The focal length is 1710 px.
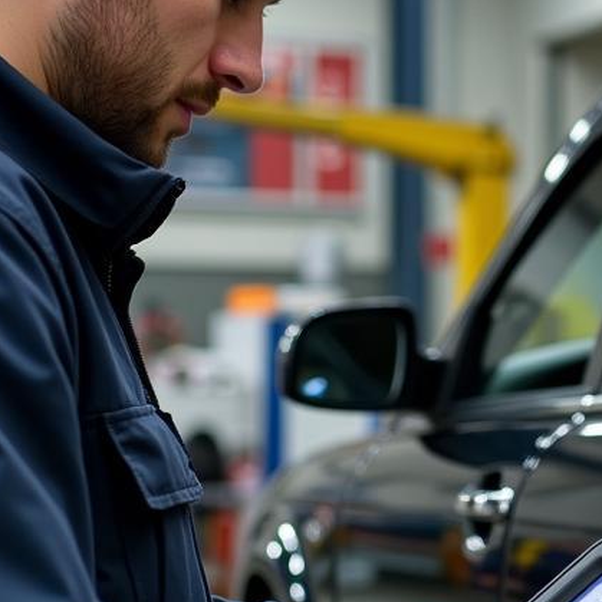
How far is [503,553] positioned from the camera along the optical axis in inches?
87.2

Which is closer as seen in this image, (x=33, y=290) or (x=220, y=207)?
(x=33, y=290)

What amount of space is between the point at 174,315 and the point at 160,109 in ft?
39.1

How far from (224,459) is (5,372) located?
9711 mm

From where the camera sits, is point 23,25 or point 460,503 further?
point 460,503

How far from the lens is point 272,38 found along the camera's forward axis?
13447 mm

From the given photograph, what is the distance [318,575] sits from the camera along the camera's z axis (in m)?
3.03

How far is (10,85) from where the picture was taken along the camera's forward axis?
1.12 metres

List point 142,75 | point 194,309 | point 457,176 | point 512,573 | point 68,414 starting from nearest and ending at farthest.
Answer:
point 68,414 → point 142,75 → point 512,573 → point 457,176 → point 194,309

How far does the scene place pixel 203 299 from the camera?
43.7 ft

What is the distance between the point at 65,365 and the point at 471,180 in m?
9.97

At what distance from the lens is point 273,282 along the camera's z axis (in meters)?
13.6

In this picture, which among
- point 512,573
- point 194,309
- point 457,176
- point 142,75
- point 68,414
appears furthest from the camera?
point 194,309

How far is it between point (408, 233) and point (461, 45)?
1562mm

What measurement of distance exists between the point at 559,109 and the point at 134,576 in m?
12.3

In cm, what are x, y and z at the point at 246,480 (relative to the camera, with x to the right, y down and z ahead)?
(-34, 111, 1062)

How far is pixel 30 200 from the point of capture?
106 cm

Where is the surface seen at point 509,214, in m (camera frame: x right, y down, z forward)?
(1.45, -0.60, 11.92)

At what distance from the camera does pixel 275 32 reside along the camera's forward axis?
1371 centimetres

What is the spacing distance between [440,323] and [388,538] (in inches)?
436

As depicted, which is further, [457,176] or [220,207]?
[220,207]

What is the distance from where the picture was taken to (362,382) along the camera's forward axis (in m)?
2.79

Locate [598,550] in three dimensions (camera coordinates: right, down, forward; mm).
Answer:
(262, 221, 1493)
